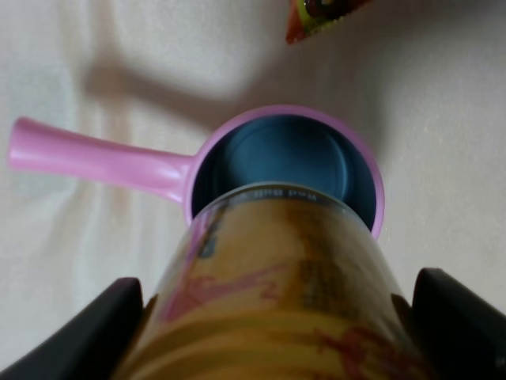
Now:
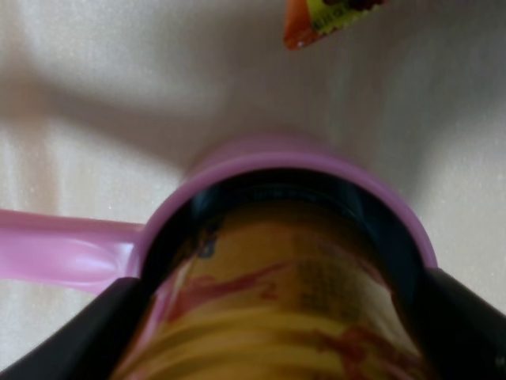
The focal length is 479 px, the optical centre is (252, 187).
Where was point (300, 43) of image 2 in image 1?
[295, 39]
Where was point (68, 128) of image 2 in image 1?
[140, 102]
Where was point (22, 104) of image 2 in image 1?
[110, 85]
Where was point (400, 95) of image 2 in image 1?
[367, 82]
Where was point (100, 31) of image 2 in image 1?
[166, 36]
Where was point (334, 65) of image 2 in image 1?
[322, 60]
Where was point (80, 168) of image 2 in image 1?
[146, 130]
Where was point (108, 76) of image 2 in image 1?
[169, 67]
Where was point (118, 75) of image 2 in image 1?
[176, 66]
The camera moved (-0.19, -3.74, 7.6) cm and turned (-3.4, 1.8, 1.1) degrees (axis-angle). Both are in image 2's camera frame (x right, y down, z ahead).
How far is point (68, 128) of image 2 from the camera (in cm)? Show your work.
In image 1: (140, 102)
Lens distortion: small
With the camera's turn undone = (140, 102) rotated by (3.4, -1.8, -1.1) degrees = (121, 74)
Parallax in y = 74 − 128 = -54 px
Pixels from centre = 74 − 187 = -113 px
Depth = (focal length × move down − pixels from centre × move ahead) ÷ parallax = (479 × (-3.74) − (-113) × 7.6) ÷ (-54) = (-1791.46 − (-858.8)) ÷ (-54) = -932.66 ÷ (-54) = 17.3 cm
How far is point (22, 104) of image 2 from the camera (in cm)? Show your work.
In image 1: (110, 85)
Lens distortion: small
With the camera's turn undone = (110, 85) rotated by (3.4, -1.8, -1.1) degrees = (89, 57)
Parallax in x = 89 − 22 = 67 px
Pixels from centre = 89 − 252 = -163 px
Depth = (focal length × move right − pixels from centre × move ahead) ÷ parallax = (479 × (-0.19) − (-163) × 7.6) ÷ 67 = (-91.01 − (-1238.8)) ÷ 67 = 1147.79 ÷ 67 = 17.1 cm
